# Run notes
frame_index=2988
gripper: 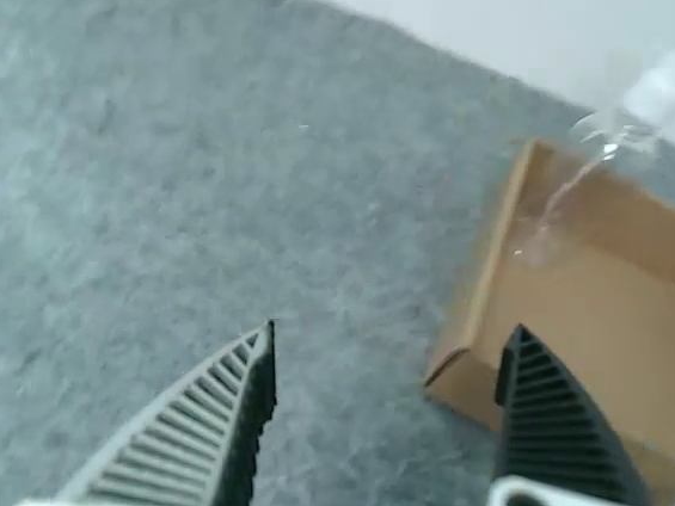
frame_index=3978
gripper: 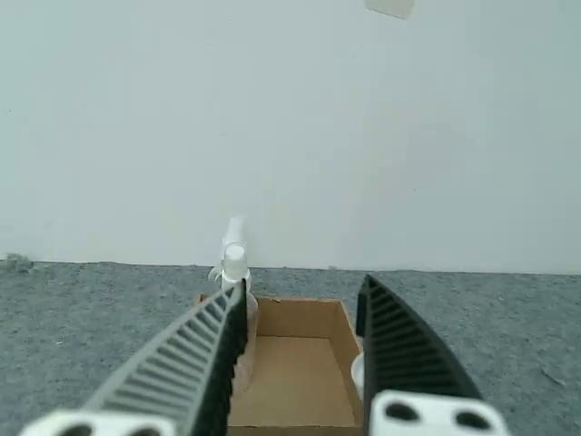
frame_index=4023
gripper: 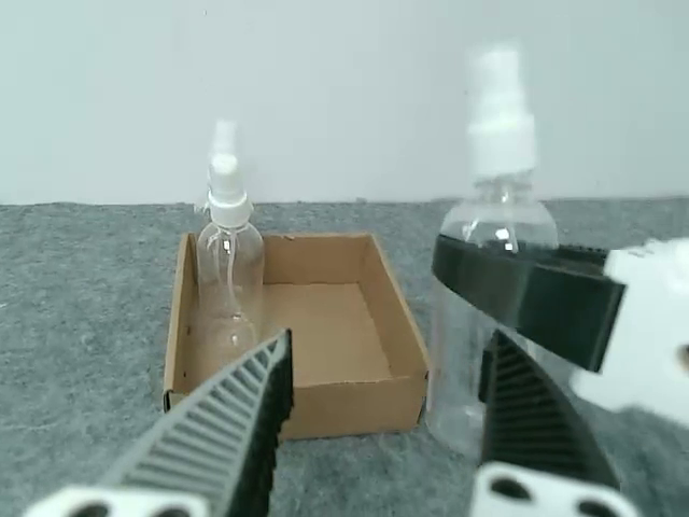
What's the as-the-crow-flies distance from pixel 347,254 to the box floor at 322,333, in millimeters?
77 mm.
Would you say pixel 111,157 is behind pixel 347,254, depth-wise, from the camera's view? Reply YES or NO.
YES.
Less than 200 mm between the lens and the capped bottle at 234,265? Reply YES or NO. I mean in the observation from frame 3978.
NO.
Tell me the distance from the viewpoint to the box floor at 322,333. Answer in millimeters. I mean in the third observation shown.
431 mm.
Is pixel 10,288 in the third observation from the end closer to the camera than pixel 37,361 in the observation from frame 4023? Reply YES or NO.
YES.
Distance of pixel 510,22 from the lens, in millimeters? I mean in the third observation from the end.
449 mm.
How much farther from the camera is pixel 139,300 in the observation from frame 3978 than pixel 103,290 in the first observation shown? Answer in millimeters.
282 mm.
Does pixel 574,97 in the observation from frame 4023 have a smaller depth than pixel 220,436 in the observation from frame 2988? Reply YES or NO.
NO.
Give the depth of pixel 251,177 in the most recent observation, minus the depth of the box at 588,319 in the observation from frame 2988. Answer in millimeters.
288 mm.
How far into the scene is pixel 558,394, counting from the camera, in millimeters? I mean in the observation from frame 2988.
101 mm.
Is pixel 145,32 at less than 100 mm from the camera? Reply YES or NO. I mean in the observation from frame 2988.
NO.
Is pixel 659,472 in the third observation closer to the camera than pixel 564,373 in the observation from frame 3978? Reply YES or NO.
YES.
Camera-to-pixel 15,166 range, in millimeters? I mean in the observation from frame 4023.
504 mm.
